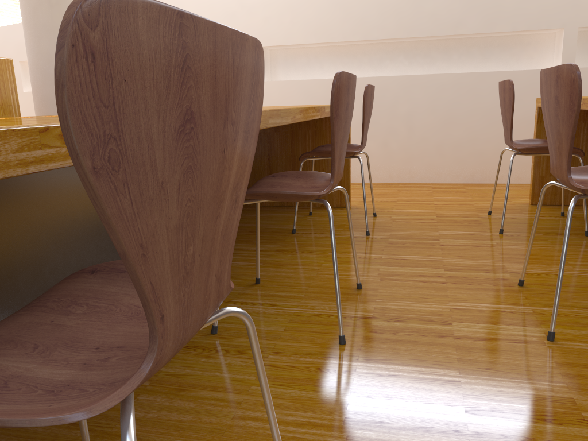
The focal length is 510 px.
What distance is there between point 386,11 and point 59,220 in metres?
2.87

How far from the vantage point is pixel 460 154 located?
12.3ft

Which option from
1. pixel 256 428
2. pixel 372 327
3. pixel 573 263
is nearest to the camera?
pixel 256 428

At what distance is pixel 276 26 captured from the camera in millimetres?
3842

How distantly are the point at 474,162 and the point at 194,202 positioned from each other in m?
3.59

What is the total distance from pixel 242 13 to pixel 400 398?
11.4 ft

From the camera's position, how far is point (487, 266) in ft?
6.28

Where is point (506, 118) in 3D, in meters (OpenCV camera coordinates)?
(0.99, -0.47, 2.37)

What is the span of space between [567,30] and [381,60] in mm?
1267

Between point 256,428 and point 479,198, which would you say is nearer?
point 256,428

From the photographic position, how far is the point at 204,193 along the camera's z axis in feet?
1.53

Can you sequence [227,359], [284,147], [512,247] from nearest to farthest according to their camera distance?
[227,359] → [512,247] → [284,147]

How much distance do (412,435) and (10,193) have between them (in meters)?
1.22

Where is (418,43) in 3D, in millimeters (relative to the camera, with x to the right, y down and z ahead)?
(937, -1336, 3840)

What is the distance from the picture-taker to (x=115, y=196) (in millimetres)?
345

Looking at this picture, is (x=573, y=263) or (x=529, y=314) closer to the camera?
(x=529, y=314)

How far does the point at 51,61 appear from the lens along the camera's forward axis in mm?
2244

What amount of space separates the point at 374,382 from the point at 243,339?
1.31 ft

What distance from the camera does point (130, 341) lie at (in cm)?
57

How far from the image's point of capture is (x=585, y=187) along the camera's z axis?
127cm

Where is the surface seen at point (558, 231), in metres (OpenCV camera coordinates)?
(1.23, 0.05, 2.36)

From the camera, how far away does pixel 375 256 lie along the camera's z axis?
2.08 meters

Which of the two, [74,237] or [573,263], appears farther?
[573,263]
